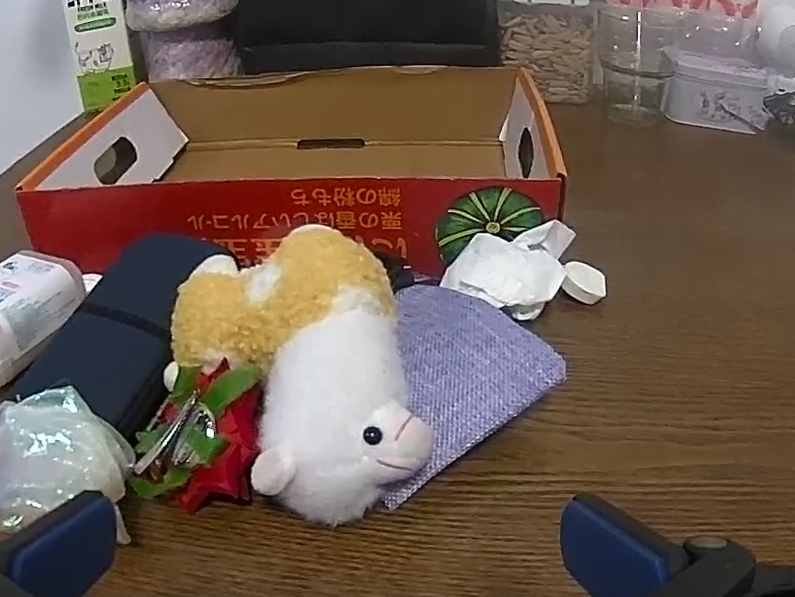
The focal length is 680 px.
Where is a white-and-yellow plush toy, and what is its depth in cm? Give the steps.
Location: (311, 317)
Edge pixels: (263, 262), (349, 520)
Size in the image = sqrt((349 - 263)^2 + (520 - 262)^2) = 272 px
Physical size: about 10.9 cm
Depth = focal length * physical size / size in the image = 680 * 10.9 / 272 = 27.2 cm
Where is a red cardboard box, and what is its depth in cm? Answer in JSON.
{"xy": [413, 152], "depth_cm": 55.6}
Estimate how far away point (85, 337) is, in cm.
31.6
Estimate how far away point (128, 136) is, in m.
0.514
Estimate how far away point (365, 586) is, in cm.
24.0
